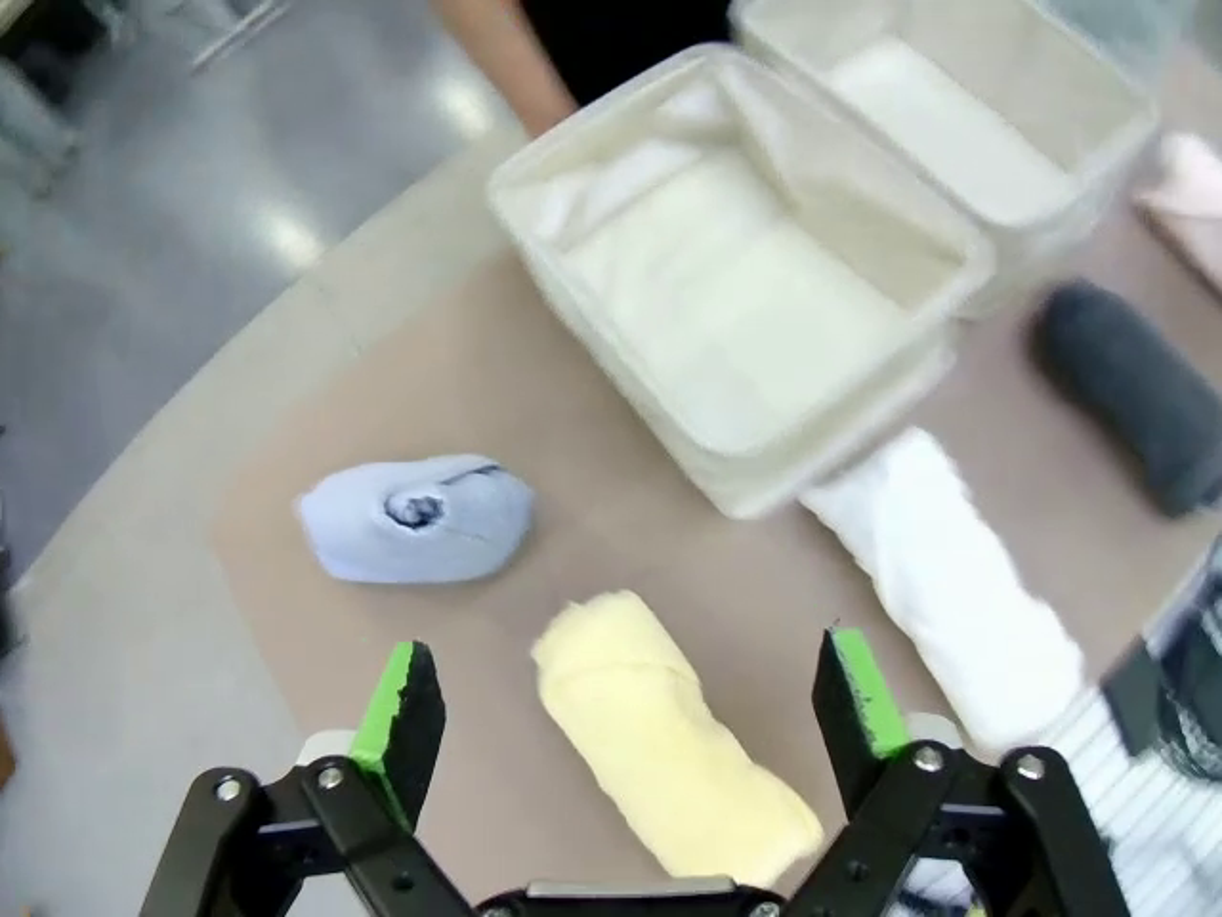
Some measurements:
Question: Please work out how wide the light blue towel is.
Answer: 89 millimeters

